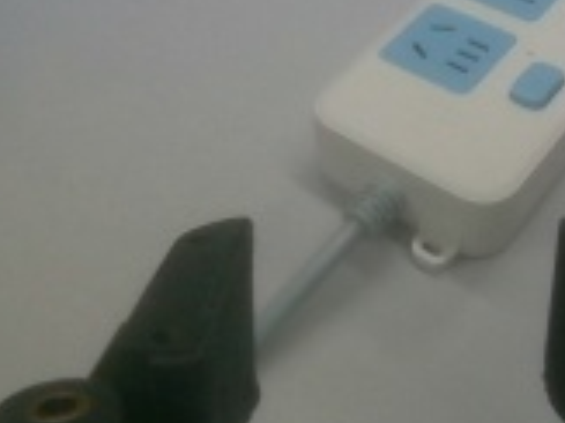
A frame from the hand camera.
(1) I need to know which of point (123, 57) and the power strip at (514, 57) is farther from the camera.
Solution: point (123, 57)
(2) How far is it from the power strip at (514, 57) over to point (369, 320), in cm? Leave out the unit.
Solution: 9.8
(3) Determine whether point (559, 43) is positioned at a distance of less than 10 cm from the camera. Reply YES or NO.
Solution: NO
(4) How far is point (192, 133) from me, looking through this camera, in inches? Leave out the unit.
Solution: 10.9
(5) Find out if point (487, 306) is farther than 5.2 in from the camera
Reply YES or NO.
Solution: YES
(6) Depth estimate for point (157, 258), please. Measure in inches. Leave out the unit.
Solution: 9.7
